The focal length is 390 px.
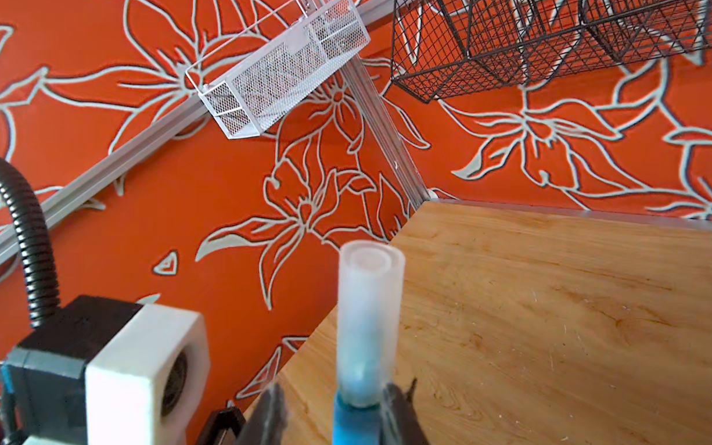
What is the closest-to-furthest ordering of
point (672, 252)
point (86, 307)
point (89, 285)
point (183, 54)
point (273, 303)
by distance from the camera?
point (86, 307), point (672, 252), point (89, 285), point (183, 54), point (273, 303)

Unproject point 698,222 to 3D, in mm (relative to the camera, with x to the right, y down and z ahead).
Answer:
(430, -4, 526)

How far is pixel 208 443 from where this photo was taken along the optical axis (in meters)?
0.175

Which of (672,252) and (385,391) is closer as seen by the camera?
(385,391)

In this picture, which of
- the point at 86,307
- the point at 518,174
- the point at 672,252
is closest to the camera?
the point at 86,307

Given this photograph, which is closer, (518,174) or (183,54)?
(183,54)

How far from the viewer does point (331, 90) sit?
0.767 metres

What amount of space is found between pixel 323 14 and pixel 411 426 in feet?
1.942

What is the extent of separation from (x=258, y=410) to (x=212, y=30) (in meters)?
0.675

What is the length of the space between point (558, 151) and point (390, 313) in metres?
0.615

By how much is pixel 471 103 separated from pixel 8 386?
2.183 feet

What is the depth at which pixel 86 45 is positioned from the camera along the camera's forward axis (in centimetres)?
52.1

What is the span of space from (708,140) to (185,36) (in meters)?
0.721

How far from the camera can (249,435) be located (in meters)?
0.078

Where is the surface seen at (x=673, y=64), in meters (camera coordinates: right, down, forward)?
(0.347, -0.164, 0.439)

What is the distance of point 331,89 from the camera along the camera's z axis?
767mm

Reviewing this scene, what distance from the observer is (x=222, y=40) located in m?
0.632

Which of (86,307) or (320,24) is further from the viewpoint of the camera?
(320,24)

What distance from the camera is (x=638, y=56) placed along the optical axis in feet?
1.474

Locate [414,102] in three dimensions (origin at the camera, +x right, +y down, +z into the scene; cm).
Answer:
(11.0, -22.1, 74.8)

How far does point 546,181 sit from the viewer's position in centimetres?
65.9

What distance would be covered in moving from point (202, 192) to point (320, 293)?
0.304m

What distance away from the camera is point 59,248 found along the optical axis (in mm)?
534
